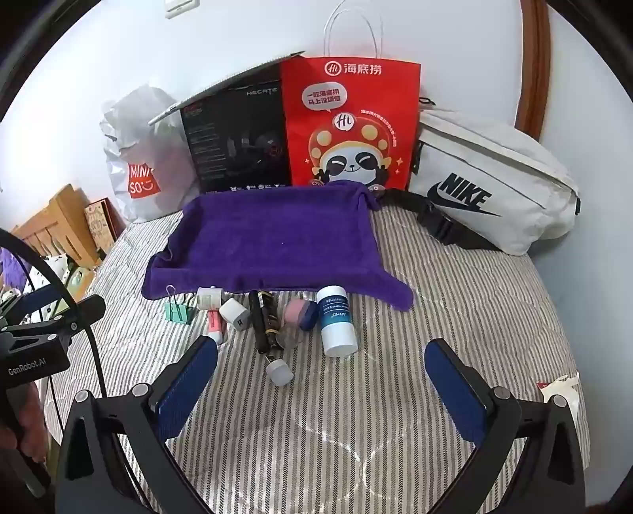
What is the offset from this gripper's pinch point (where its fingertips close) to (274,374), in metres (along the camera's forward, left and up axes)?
(0.098, 0.049, -0.071)

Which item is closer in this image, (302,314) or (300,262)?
(302,314)

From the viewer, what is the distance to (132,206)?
1.358 ft

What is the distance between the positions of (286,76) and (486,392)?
43.9cm

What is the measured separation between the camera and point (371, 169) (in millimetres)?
420

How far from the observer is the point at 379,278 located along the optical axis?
28.7cm

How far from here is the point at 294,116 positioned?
356mm

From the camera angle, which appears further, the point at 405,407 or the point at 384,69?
the point at 384,69

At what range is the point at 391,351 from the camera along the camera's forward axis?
0.256m

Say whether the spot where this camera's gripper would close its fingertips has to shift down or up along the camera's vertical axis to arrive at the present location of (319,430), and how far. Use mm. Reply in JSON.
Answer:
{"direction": "down", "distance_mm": 122}

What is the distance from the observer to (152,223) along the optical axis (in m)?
0.458

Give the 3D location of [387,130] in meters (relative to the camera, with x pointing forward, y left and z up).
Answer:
(0.362, -0.113, 0.240)

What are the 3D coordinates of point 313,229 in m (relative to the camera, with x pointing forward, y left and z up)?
(0.395, 0.014, 0.064)

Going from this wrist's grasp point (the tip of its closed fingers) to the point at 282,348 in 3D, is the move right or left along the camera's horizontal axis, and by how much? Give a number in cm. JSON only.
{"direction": "left", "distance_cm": 4.5}

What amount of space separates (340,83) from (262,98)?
0.451ft

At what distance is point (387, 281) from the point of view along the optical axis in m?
0.285

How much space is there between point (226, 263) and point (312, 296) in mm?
147

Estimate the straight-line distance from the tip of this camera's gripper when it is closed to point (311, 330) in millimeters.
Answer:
156

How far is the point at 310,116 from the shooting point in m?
0.356

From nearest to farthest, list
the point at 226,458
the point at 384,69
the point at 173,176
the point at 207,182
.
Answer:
1. the point at 226,458
2. the point at 384,69
3. the point at 173,176
4. the point at 207,182

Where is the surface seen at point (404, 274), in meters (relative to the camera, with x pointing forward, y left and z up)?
(0.332, -0.117, -0.008)

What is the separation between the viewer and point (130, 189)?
378mm

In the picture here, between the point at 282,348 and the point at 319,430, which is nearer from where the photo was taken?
the point at 319,430

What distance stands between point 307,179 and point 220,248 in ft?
0.672

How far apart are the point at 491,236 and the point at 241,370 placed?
1.429 ft

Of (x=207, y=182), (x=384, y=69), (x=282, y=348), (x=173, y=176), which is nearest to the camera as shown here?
(x=282, y=348)

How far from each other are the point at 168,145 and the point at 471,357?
61.6 centimetres
